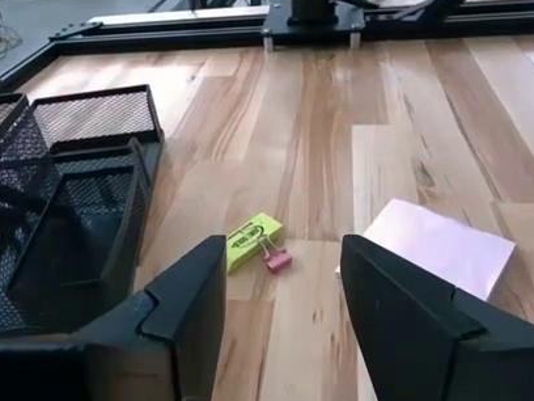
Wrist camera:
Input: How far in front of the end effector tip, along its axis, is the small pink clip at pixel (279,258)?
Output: The remaining forward travel before the fingers are even with the small pink clip at pixel (279,258) is 5.2 in.
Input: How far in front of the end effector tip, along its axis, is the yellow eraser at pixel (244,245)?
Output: The remaining forward travel before the fingers are even with the yellow eraser at pixel (244,245) is 5.6 in.
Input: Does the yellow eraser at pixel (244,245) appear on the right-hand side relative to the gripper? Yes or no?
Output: no
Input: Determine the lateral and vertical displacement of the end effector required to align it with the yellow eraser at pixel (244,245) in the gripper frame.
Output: Aligning the claw with the yellow eraser at pixel (244,245) in the end effector's frame takes 0.6 in to the left and 2.9 in down.
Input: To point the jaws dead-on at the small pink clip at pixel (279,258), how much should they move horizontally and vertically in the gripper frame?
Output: The in-plane displacement from the gripper axis to the small pink clip at pixel (279,258) amounts to 0.3 in to the right and 3.0 in down.
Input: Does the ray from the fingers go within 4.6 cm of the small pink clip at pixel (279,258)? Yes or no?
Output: no
